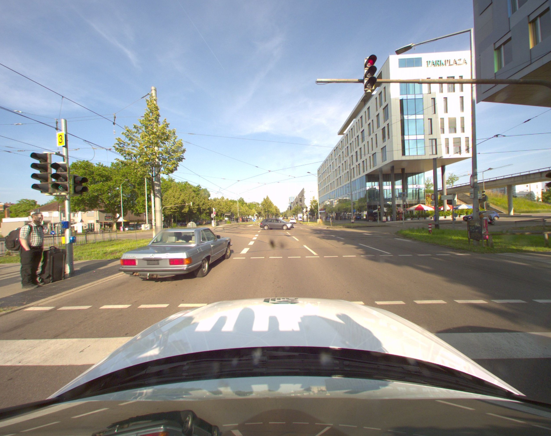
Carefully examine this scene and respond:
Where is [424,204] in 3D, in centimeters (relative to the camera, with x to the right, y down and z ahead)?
(3004, -259, 4235)

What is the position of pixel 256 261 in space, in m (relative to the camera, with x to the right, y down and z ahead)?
(-0.65, 1.49, 7.41)

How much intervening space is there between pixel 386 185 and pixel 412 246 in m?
43.3

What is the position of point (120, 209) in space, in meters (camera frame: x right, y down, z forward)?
(-36.03, -1.95, 49.70)

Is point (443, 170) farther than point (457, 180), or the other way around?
point (457, 180)

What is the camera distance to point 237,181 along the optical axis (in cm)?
2346

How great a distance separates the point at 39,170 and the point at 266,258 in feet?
22.9

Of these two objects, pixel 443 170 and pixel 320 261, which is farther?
pixel 443 170

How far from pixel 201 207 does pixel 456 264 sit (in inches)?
3054

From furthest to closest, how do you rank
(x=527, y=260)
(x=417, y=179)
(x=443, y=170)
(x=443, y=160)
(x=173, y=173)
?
(x=417, y=179), (x=443, y=170), (x=443, y=160), (x=173, y=173), (x=527, y=260)

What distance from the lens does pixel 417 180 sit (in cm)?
4780

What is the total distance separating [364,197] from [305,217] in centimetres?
1676

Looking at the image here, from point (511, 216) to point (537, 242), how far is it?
126 feet

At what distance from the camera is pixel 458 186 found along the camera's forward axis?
48.4m

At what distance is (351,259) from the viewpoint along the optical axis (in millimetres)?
7414

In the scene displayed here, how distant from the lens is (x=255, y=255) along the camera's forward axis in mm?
8503

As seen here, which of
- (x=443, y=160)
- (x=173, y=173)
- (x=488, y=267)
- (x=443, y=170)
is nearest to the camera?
(x=488, y=267)

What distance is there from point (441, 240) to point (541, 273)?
6165mm

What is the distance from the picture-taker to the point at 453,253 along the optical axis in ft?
26.5

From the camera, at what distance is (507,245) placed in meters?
9.13

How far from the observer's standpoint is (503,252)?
7.91 m

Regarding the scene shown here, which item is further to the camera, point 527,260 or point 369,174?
point 369,174

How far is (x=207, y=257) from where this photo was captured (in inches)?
236
